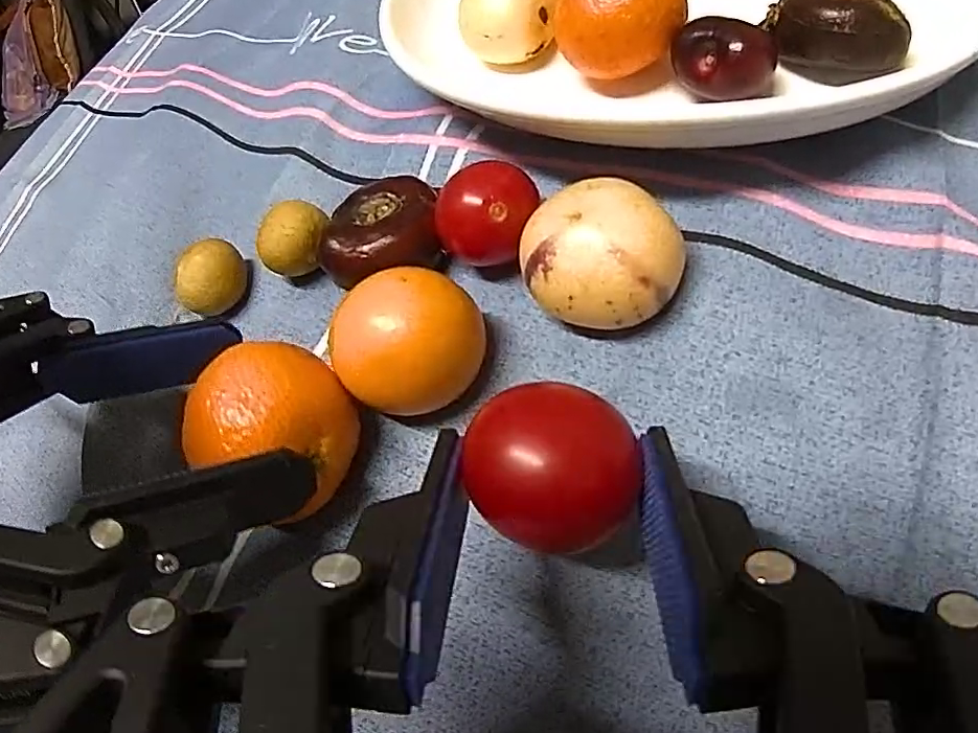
<question>Find the true width of the red tomato. No need to be exact.</question>
<answer>Best guess: 32 mm.</answer>
